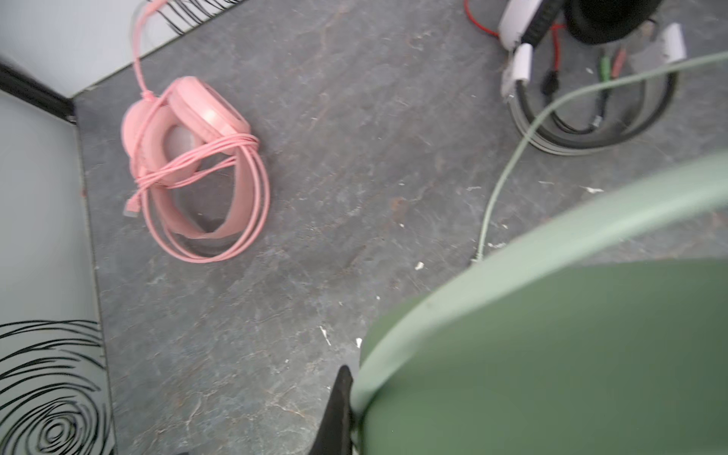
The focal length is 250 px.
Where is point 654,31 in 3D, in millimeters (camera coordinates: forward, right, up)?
(282, 324, 207)

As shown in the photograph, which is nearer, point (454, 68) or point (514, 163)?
point (514, 163)

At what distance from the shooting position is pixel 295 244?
1.165 ft

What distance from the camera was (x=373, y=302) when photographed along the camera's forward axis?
32.4 centimetres

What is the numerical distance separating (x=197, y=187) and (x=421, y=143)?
1.138ft

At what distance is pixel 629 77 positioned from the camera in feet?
1.027

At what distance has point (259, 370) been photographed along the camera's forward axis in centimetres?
33.3

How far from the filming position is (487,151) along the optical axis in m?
0.333

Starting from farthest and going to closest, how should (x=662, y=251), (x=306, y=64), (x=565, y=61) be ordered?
(x=306, y=64)
(x=565, y=61)
(x=662, y=251)

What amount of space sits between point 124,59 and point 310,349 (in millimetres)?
628

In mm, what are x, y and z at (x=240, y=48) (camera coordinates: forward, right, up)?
(434, -206, 292)

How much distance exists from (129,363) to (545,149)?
2.061 feet

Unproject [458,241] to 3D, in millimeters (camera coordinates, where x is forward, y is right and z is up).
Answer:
(319, 122, -12)

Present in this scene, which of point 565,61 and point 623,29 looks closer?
point 623,29

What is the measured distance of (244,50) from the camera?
43.2 cm

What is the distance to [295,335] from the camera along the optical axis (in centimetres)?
33.3

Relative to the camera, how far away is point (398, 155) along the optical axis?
35.2 centimetres

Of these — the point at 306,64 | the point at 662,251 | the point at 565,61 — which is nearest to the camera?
the point at 662,251

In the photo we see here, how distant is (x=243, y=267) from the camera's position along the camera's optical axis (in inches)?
14.28

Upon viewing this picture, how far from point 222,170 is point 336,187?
0.188 m

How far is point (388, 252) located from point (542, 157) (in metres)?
0.223

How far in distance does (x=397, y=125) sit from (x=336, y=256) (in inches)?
7.55

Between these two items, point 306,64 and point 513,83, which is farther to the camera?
point 306,64
